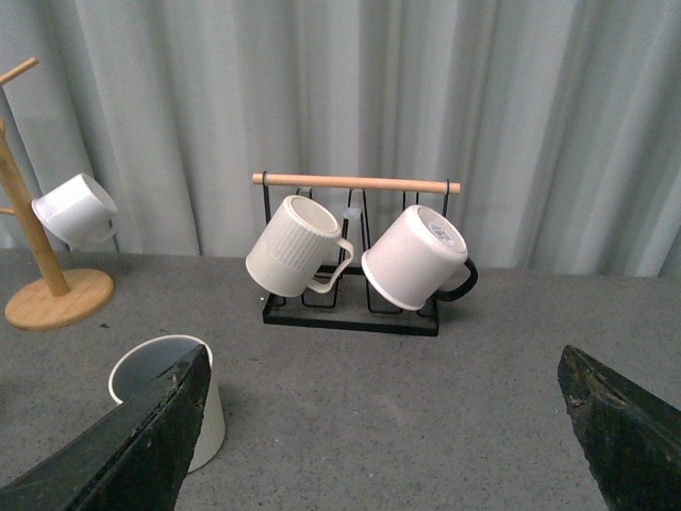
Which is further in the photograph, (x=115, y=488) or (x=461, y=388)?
(x=461, y=388)

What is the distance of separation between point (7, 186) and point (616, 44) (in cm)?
76.7

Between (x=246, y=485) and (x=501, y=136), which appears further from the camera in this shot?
(x=501, y=136)

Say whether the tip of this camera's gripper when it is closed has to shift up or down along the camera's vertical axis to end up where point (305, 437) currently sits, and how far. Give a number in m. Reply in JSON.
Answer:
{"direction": "down", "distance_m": 0.147}

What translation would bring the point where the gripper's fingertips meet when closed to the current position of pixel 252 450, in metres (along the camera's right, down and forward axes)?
(-0.090, 0.155, 0.293)

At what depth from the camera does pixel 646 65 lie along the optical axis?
516 mm

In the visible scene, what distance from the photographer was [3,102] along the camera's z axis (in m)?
0.582

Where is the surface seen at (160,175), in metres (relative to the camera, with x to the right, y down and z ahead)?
(-0.269, -0.127, 0.628)

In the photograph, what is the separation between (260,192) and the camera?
0.550m

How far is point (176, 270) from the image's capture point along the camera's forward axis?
2.182ft

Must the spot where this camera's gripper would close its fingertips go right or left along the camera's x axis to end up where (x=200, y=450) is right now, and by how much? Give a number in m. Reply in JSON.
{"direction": "left", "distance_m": 0.129}

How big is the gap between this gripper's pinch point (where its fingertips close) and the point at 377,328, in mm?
442

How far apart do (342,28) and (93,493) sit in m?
0.563

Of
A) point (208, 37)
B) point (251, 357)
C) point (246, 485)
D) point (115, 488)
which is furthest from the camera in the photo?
point (208, 37)

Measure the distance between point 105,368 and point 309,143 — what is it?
1.305 ft

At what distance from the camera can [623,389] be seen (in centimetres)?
8.1

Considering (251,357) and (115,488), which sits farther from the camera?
(251,357)

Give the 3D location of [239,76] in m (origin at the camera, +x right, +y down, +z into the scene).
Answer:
(-0.131, -0.240, 0.548)

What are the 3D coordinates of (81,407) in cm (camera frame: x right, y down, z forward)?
(-27.1, 15.3, 43.8)

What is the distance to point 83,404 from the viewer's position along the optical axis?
44.2cm

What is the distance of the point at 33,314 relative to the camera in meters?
0.553

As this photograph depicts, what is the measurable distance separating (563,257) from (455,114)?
0.988ft

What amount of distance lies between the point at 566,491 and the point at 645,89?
48.5cm

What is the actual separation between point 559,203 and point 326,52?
0.421 metres

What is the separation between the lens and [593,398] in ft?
0.281

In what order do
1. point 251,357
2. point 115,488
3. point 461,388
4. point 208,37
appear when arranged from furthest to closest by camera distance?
1. point 208,37
2. point 251,357
3. point 461,388
4. point 115,488

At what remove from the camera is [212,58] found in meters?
0.548
